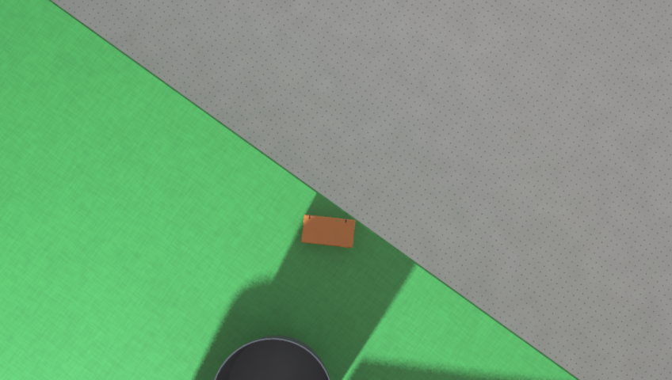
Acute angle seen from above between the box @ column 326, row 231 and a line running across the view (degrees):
6
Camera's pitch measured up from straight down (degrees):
5
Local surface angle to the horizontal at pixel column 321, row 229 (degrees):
0
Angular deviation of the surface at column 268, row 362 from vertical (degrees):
90
